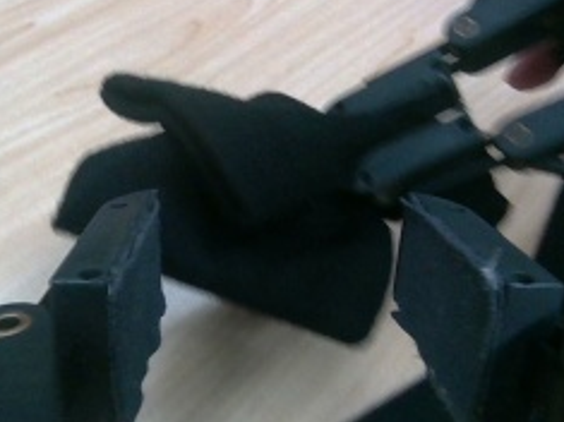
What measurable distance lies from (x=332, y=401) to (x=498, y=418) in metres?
0.120

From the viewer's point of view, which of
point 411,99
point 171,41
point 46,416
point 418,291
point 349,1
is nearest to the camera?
point 46,416

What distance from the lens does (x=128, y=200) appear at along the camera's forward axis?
9.7 cm

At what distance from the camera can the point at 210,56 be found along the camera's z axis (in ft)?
0.960

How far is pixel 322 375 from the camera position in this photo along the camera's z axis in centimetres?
19.8

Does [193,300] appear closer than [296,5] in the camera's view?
Yes

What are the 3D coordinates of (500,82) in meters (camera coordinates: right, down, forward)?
(0.126, -0.075, 0.317)

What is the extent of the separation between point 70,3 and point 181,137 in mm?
233

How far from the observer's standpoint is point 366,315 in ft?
0.439

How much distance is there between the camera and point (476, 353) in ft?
0.261

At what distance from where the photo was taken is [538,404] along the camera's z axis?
78mm

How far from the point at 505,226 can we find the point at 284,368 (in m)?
0.129

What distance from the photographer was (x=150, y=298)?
0.088 m

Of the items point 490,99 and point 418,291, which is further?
point 490,99

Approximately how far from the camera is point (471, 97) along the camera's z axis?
1.001 ft

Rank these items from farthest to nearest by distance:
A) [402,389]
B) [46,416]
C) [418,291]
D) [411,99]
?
[402,389]
[411,99]
[418,291]
[46,416]

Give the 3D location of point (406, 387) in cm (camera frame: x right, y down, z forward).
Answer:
(4.5, 6.5, 19.7)

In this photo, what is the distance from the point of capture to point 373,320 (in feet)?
0.441

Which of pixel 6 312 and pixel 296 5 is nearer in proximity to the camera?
pixel 6 312

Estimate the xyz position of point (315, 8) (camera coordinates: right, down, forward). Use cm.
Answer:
(2.0, -12.8, 33.4)

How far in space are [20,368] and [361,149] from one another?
0.321 feet

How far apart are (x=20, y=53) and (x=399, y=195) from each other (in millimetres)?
233

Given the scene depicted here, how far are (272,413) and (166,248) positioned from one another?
9.8cm
